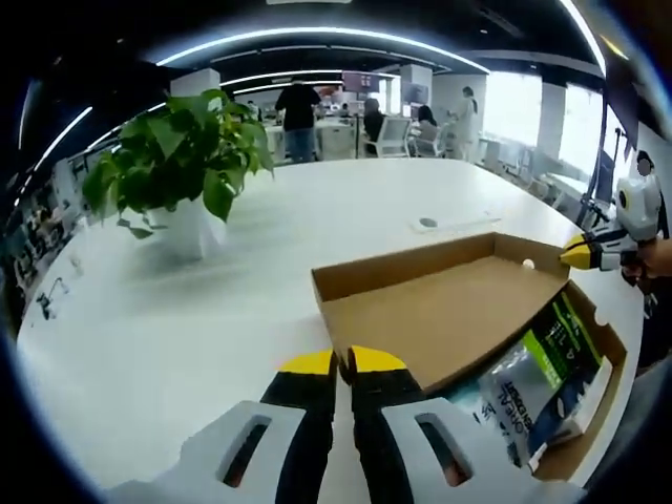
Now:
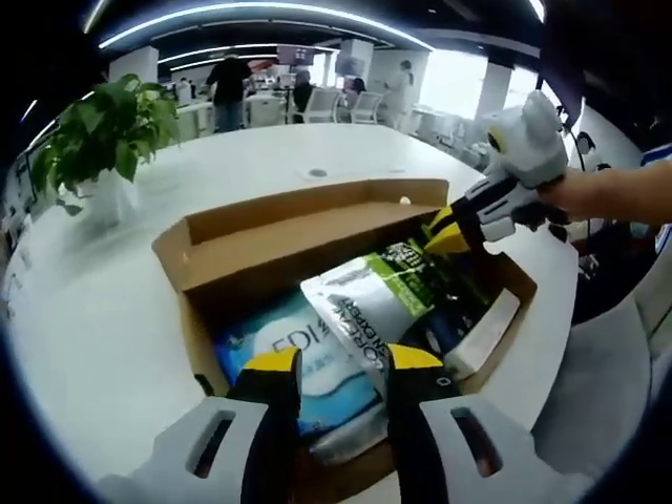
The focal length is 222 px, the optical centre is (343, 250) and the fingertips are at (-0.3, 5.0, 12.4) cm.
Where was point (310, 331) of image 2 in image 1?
[474, 416]
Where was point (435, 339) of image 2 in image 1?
[562, 406]
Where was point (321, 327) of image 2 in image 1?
[485, 412]
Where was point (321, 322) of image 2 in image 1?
[487, 408]
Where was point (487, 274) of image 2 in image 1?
[598, 343]
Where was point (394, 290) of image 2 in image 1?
[542, 367]
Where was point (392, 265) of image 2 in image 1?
[542, 342]
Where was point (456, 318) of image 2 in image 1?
[578, 384]
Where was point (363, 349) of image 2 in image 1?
[515, 424]
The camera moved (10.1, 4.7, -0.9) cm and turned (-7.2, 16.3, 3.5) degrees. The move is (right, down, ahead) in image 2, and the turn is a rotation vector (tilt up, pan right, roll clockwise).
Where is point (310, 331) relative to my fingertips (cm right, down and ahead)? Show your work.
Same point in image 1: (474, 416)
Lens distortion: too large to triangulate
Estimated depth ≈ 16.7 cm
Right of the camera ≈ -2.7 cm
Down from the camera ≈ 6.4 cm
From the fingertips = (right, down, depth) − fingertips = (-2.7, 6.4, 16.7) − (-0.3, 5.0, 12.4) = (-2.4, 1.4, 4.3) cm
If I closed now, would that point be between the fingertips? no
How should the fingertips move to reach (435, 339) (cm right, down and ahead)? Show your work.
Same point in image 1: (562, 406)
Lens distortion: too large to triangulate
Estimated depth ≈ 16.4 cm
Right of the camera ≈ 7.6 cm
Down from the camera ≈ 7.5 cm
From the fingertips = (right, down, depth) − fingertips = (7.6, 7.5, 16.4) − (-0.3, 5.0, 12.4) = (7.9, 2.5, 4.0) cm
If I closed now, would that point be between the fingertips? no
